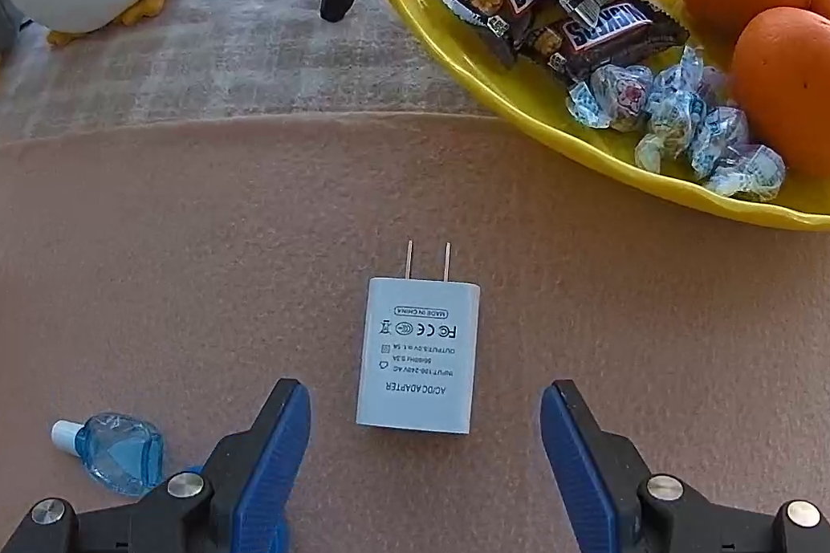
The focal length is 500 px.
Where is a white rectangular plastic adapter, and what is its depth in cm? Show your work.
Pixel: (420, 355)
Edge pixels: (363, 331), (477, 341)
Size in the image = √((477 − 363)² + (341 − 331)²) = 114 px
True size ≈ 3.4 cm
Depth = focal length × true size / size in the image = 500 × 3.4 / 114 = 14.9 cm
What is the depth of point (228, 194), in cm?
19.5
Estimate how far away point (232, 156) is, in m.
0.20
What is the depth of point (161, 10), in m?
0.25
